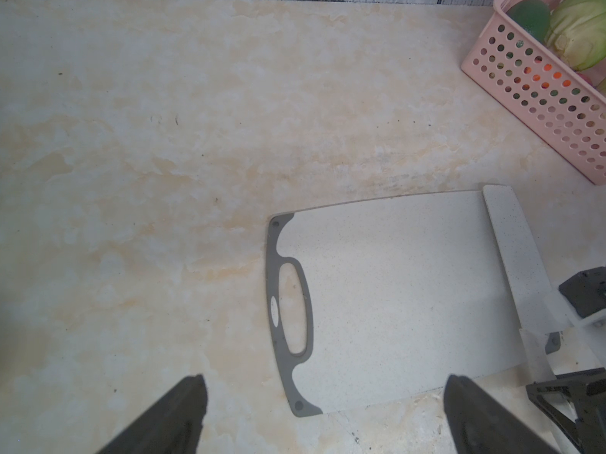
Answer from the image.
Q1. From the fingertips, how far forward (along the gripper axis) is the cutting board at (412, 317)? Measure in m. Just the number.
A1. 0.151

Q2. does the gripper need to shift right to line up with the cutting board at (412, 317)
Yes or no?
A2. yes

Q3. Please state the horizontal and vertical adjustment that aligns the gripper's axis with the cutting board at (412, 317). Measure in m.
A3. right 0.109 / down 0.120

